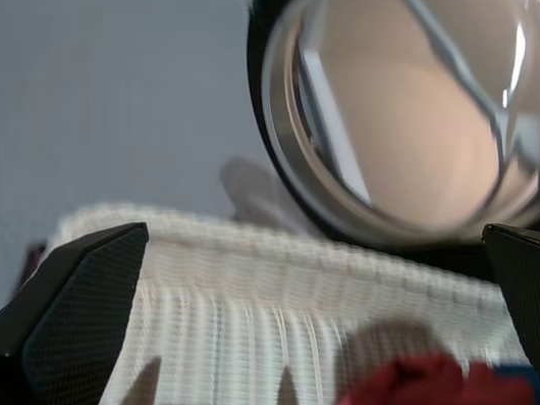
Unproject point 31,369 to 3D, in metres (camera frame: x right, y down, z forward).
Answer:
(-0.037, 0.026, 0.061)

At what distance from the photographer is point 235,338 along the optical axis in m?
0.28

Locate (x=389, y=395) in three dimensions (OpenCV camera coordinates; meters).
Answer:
(0.077, 0.124, 0.256)

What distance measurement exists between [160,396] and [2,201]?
56.3cm

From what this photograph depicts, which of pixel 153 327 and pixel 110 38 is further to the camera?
pixel 110 38

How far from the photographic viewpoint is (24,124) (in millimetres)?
769

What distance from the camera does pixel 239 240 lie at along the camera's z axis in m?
0.25

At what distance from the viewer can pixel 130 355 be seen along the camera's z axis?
0.25m

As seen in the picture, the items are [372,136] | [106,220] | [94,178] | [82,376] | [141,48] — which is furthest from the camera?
[141,48]

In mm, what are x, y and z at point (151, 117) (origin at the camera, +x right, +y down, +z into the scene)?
(-258, -184, 861)

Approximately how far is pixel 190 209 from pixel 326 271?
49.1cm

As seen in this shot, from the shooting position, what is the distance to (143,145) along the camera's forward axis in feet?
2.64

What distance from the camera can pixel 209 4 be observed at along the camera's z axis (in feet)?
4.15

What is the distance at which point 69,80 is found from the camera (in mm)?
883

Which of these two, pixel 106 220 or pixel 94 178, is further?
pixel 94 178

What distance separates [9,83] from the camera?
836 mm

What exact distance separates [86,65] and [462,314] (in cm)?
94.2

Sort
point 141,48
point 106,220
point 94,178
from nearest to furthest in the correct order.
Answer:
point 106,220 < point 94,178 < point 141,48

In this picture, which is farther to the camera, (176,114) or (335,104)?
(176,114)

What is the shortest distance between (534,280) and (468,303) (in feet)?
0.81

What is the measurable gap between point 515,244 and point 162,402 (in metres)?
0.22

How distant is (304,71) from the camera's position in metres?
0.35

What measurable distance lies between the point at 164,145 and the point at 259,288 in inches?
23.72
